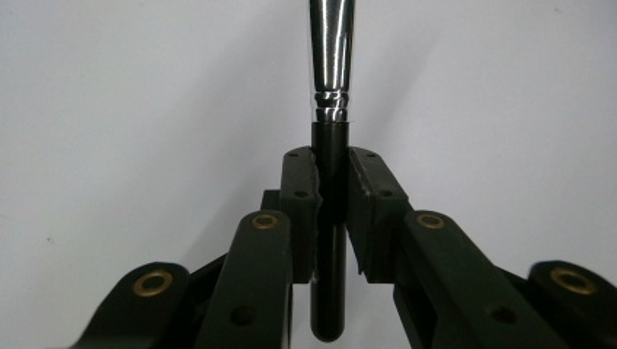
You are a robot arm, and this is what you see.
Let me know the depth of the point at (216, 89).
Options: 7 inches | 3 inches | 14 inches | 28 inches
7 inches
The point at (460, 95) from the point at (216, 89), distance?
Options: 5 inches | 1 inch | 3 inches
5 inches
From the camera, how far is the point at (536, 29)?
Options: 5 inches | 8 inches | 3 inches
8 inches
Work out how far the point at (383, 42) is from the camera's viewpoint.
Options: 7 inches | 14 inches | 29 inches | 4 inches
7 inches
What depth does the camera see the point at (88, 69) at?
Options: 6 inches | 11 inches
6 inches
The point at (591, 301) vs the point at (527, 122): is the first one farther from the camera?
Options: No | Yes
No
Estimate depth: the point at (460, 95).
Options: 10 inches | 7 inches | 15 inches
7 inches
How far is it from the point at (527, 122) over to the point at (383, 42)?
Options: 2 inches | 5 inches | 8 inches | 4 inches
4 inches
